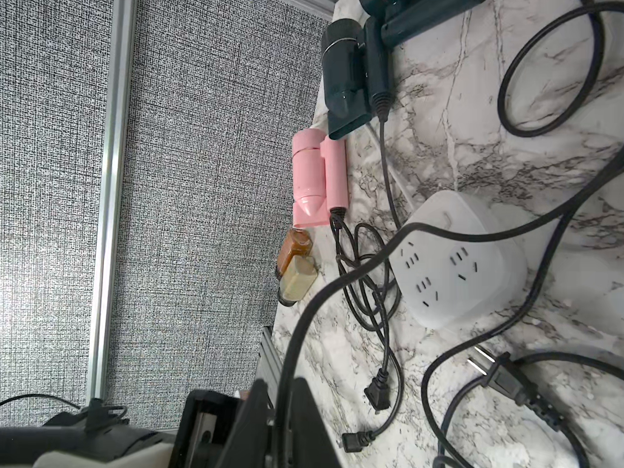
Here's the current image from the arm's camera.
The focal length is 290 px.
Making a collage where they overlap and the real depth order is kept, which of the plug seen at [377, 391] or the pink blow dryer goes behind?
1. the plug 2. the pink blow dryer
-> 2
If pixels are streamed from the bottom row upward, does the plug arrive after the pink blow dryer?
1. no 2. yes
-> 1
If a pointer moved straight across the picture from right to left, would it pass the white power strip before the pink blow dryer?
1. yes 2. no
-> 1
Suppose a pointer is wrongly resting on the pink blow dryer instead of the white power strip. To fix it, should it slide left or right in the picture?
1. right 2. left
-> 1
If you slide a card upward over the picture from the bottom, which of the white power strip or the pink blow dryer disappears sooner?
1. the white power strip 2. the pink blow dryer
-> 1
